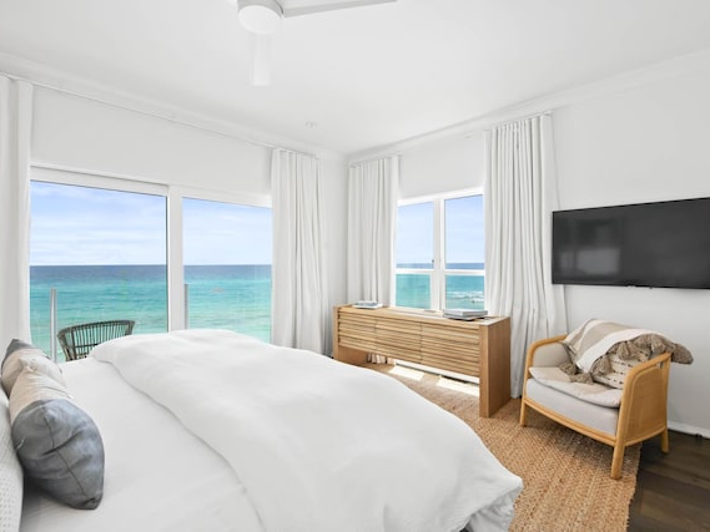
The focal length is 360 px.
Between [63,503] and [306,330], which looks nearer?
[63,503]

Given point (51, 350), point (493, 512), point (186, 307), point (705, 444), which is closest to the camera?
point (493, 512)

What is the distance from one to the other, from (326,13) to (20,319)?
9.34 ft

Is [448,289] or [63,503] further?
[448,289]

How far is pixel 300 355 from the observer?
1909 millimetres

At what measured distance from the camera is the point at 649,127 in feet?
8.59

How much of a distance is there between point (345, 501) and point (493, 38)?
2558 mm

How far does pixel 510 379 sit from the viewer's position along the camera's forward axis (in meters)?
3.29

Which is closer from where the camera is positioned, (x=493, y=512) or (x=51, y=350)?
(x=493, y=512)

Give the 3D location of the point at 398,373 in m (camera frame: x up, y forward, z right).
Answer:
(-1.22, 4.09, 0.50)

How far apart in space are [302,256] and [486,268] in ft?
6.57

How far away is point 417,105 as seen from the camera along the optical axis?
3.20 meters

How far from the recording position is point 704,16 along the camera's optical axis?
80.0 inches

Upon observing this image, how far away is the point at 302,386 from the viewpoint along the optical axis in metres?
1.49

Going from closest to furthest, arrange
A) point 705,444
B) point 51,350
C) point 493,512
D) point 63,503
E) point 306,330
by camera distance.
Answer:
point 63,503 < point 493,512 < point 705,444 < point 51,350 < point 306,330

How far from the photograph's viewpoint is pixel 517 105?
3.18 m

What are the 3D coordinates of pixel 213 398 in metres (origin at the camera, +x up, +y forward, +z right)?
(-0.48, 1.32, -0.51)

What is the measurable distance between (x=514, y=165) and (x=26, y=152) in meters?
3.79

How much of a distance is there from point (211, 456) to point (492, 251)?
3.03m

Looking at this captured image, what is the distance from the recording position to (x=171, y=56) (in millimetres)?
2462

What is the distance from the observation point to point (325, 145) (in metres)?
4.32

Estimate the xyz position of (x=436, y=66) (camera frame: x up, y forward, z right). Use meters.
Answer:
(1.42, 2.55, 0.58)

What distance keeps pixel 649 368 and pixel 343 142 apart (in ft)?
11.5
